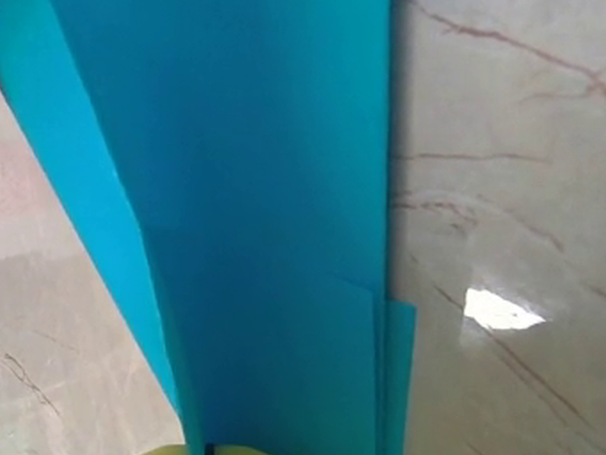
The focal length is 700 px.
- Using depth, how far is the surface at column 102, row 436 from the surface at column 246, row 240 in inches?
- 2.8 in
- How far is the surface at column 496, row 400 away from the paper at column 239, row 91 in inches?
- 1.7 in
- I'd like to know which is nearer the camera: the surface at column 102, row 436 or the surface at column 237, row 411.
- the surface at column 237, row 411
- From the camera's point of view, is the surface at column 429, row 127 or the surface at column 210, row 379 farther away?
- the surface at column 210, row 379
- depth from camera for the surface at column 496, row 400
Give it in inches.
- 2.7 in
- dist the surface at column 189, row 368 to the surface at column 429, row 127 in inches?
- 1.9 in
